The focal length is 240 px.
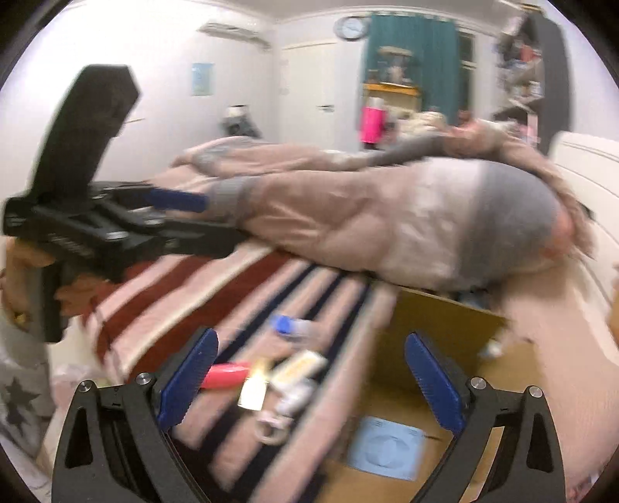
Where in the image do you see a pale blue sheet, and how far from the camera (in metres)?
(384,449), 0.197 metres

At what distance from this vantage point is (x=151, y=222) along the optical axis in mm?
96

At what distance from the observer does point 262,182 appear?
53.8cm

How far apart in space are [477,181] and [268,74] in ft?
11.03

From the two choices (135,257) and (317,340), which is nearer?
(135,257)

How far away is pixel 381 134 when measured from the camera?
7.477 ft

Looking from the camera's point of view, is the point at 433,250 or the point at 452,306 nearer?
the point at 452,306

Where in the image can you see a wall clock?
(351,27)

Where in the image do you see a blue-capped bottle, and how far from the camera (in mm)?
(290,326), 379 mm

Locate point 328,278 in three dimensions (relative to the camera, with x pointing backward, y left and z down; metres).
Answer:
(-0.514, -0.041, 0.030)

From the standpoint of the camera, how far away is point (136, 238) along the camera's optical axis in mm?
90

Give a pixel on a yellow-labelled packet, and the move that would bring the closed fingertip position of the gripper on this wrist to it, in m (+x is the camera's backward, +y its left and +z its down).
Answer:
(300, 366), offset (-0.188, 0.015, 0.108)

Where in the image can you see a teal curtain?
(414,50)

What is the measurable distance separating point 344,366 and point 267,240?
15.75 inches

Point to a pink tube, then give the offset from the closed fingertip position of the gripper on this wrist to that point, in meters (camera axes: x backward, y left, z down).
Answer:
(226,374), offset (-0.156, 0.113, 0.113)

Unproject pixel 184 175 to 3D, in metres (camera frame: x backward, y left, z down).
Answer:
(-0.722, 0.447, -0.318)

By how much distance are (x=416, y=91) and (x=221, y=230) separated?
9.267 ft

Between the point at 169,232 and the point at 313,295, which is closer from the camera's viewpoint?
the point at 169,232

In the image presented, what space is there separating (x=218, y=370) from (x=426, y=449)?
29.6cm

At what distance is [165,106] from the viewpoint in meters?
1.60

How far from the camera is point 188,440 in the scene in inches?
8.46

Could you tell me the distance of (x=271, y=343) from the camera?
1.190 feet

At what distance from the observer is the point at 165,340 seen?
1.113ft
